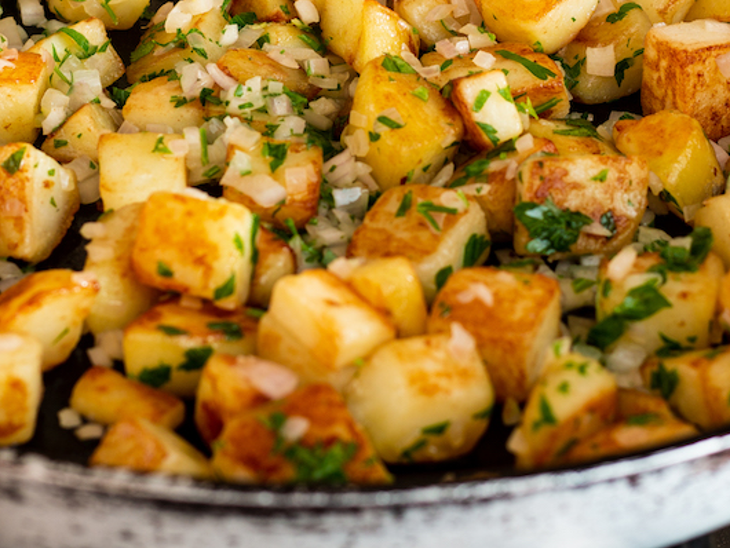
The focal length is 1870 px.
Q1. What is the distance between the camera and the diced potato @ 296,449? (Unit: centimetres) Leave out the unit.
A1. 33.2

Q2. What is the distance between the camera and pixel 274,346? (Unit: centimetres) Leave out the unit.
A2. 37.0

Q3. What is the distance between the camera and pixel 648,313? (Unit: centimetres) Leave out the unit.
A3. 38.4

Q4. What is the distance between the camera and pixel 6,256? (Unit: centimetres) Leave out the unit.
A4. 41.5

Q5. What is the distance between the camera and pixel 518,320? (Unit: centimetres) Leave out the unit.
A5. 37.1

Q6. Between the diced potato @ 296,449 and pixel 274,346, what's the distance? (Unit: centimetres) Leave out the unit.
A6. 4.0

